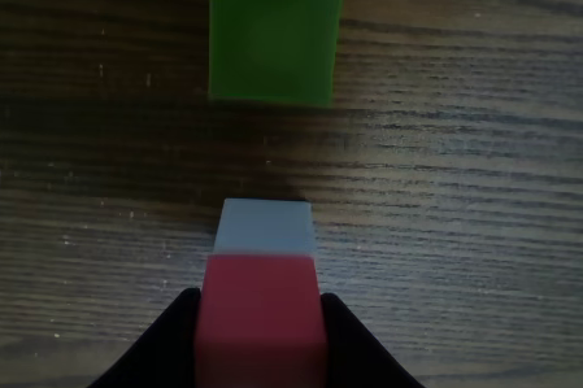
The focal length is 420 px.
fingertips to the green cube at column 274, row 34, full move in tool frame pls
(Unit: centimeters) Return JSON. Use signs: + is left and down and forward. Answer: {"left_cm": -0.3, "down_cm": -6.0, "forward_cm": 1.5}
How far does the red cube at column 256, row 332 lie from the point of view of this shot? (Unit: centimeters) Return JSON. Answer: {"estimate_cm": 7.6}
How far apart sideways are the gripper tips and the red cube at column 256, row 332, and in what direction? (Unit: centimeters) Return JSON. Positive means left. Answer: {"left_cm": -0.1}
